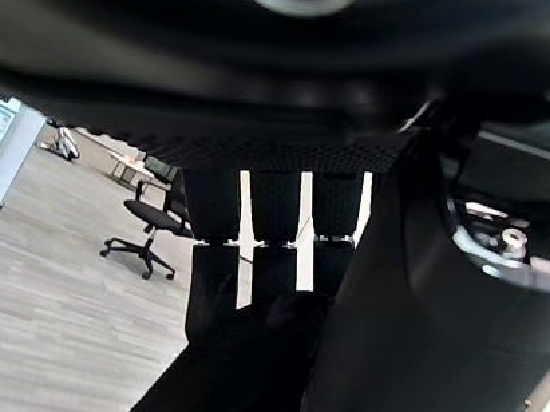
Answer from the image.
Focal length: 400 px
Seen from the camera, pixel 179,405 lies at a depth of 4.0 in.
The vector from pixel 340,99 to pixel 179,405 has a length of 3.4 in.
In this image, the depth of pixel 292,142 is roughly 3.1 in.
